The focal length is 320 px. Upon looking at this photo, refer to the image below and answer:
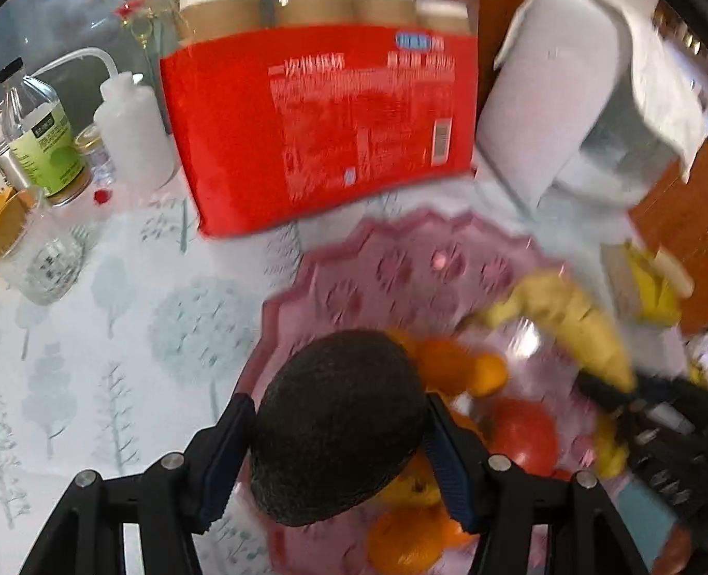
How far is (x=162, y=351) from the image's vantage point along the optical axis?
0.200m

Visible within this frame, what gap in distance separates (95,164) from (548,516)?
1.405 feet

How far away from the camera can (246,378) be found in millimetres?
139

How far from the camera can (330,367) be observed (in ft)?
0.303

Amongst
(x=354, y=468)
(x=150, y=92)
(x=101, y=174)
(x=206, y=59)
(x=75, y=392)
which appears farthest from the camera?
(x=101, y=174)

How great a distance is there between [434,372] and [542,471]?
0.097 meters

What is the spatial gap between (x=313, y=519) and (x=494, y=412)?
5.20 inches

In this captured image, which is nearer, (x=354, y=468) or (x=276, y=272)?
(x=354, y=468)

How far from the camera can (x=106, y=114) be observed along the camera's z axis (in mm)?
183

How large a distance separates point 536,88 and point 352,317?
30.3cm

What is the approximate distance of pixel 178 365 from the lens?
19.7 centimetres

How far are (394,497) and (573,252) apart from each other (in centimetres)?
35.4

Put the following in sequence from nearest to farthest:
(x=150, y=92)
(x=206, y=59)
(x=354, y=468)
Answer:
(x=354, y=468)
(x=206, y=59)
(x=150, y=92)

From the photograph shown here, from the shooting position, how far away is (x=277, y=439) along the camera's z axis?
86mm

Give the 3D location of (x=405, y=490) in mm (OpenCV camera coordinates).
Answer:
(27, 99, 132)

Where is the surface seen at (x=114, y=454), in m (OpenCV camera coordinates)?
(-0.170, 0.115, 0.155)

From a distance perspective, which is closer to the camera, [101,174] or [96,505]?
[96,505]

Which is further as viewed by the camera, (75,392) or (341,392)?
(75,392)

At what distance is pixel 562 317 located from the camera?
14.5 cm

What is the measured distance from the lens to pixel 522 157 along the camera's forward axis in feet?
0.984

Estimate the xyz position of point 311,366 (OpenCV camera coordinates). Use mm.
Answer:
(-13, 24, 94)

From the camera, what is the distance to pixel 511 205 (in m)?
0.340

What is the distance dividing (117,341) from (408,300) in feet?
0.737
